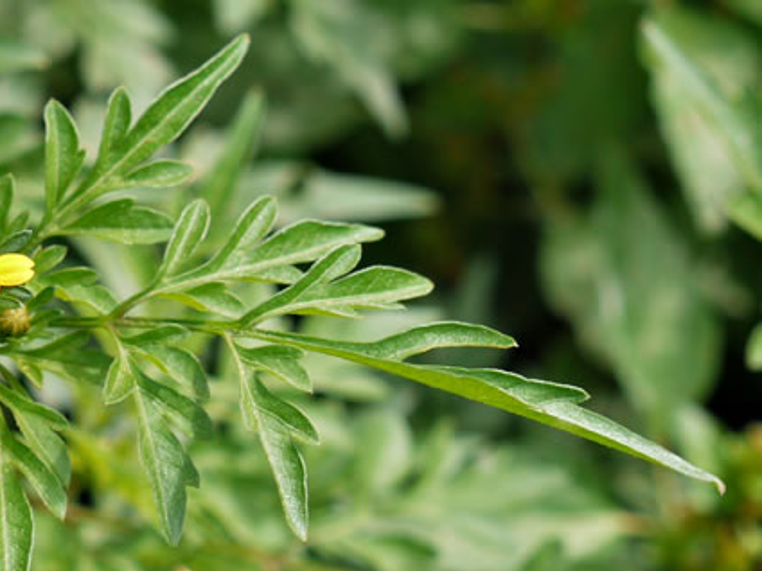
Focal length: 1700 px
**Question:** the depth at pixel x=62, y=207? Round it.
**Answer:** 18 centimetres.

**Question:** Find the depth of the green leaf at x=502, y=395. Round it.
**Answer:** 16 centimetres.

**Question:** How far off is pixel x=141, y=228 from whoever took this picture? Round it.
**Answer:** 17 centimetres.

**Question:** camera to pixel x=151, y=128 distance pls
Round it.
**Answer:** 17 centimetres.

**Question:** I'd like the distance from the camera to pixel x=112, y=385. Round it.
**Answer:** 17 centimetres.

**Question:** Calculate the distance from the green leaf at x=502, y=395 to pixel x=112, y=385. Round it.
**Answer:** 4 centimetres.

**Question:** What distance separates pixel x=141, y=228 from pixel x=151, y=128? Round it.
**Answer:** 1 centimetre.

